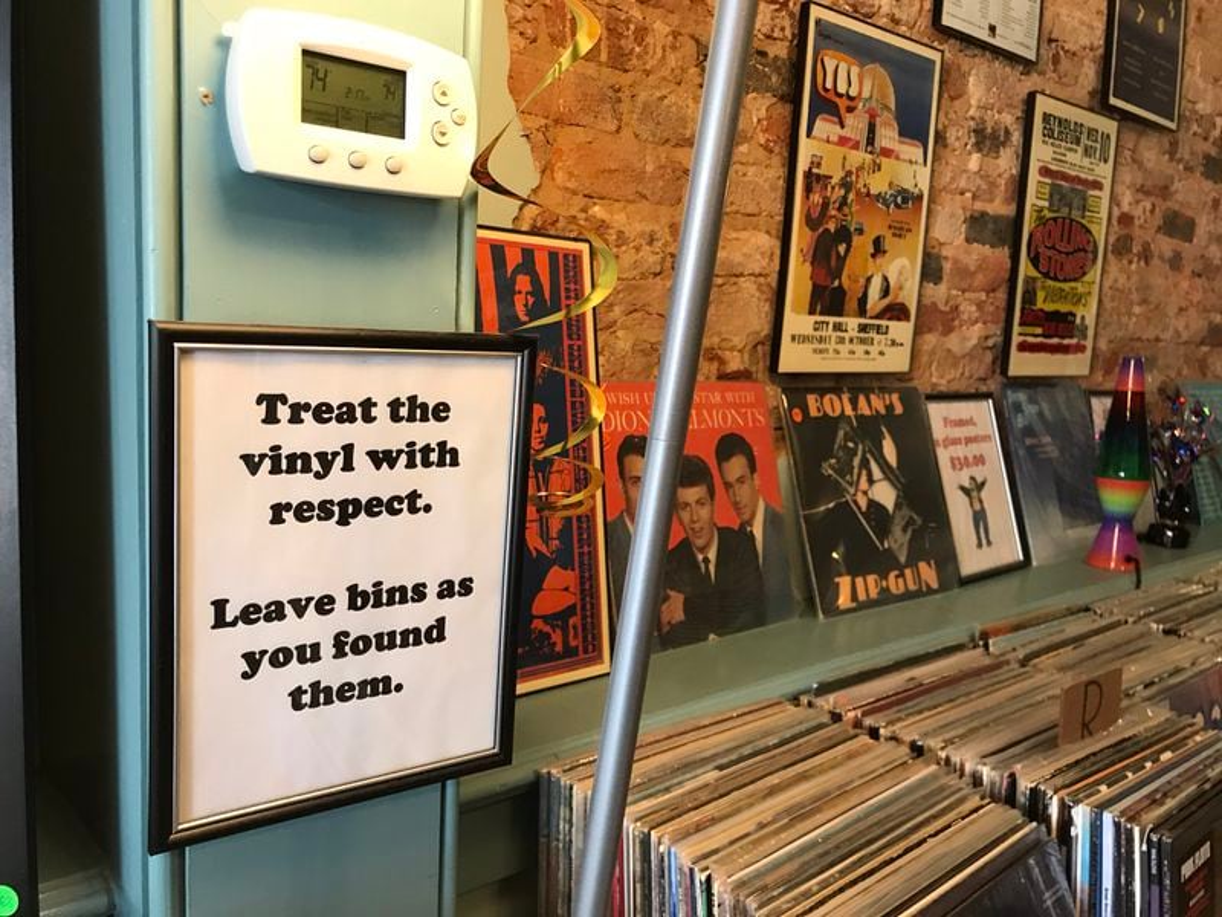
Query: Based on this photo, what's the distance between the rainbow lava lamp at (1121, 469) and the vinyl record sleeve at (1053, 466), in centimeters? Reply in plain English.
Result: The straight-line distance between the rainbow lava lamp at (1121, 469) and the vinyl record sleeve at (1053, 466) is 12.6 centimeters.
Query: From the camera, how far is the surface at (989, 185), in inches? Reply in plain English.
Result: Relative to the camera, the surface at (989, 185) sits at a depth of 101.9 inches.
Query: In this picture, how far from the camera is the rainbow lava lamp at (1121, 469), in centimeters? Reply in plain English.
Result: Along the camera's viewing axis, the rainbow lava lamp at (1121, 469) is 260.2 centimeters out.
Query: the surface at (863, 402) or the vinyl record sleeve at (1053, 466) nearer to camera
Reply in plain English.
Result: Of the surface at (863, 402) and the vinyl record sleeve at (1053, 466), the camera is closer to the surface at (863, 402).
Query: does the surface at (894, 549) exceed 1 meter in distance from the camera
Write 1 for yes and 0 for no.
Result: 1
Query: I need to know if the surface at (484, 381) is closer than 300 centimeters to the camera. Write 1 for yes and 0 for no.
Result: 1
